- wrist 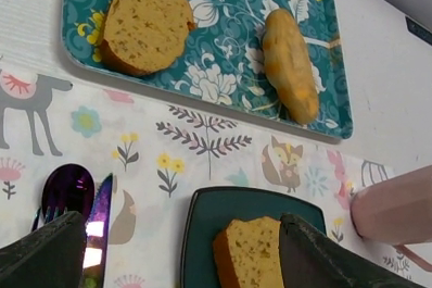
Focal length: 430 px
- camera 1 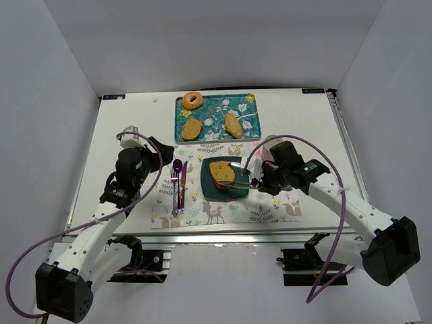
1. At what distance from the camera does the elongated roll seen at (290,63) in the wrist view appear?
0.461m
